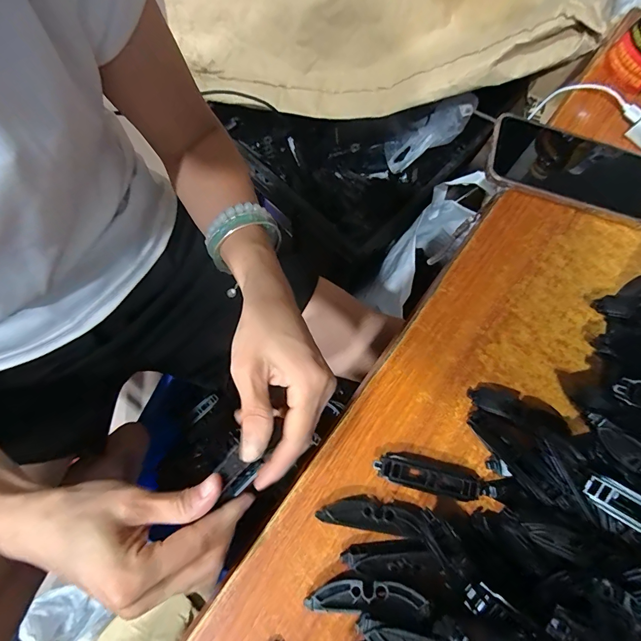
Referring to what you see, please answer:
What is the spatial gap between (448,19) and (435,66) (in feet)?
0.316

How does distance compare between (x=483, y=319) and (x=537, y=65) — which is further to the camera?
(x=537, y=65)

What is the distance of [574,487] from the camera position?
25.4cm

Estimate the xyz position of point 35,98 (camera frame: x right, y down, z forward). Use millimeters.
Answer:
(-140, -109, 186)

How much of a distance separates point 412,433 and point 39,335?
31.4cm

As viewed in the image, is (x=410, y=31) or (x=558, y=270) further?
(x=410, y=31)

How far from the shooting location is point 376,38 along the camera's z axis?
0.653 metres

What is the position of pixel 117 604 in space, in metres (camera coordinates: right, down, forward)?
(-0.101, 0.141, 0.188)

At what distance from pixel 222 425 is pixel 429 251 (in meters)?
0.568

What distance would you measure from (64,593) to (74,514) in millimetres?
686

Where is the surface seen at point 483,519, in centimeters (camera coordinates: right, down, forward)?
(11.9, 14.5, 27.6)

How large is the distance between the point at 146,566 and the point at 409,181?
75.4 centimetres

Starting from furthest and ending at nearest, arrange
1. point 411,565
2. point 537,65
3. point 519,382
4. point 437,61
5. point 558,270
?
point 437,61
point 537,65
point 558,270
point 519,382
point 411,565

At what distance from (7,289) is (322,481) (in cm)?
24.7

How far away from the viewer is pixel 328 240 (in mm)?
720

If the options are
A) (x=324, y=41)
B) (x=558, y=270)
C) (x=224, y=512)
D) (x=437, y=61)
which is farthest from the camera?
(x=324, y=41)

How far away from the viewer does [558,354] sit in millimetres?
329

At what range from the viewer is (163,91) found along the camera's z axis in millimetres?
291

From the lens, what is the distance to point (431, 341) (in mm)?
320

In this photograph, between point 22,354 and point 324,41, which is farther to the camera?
point 324,41

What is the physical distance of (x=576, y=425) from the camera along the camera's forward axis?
315mm

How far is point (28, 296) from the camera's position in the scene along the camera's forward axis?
0.262m

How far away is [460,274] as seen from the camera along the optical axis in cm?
33.6
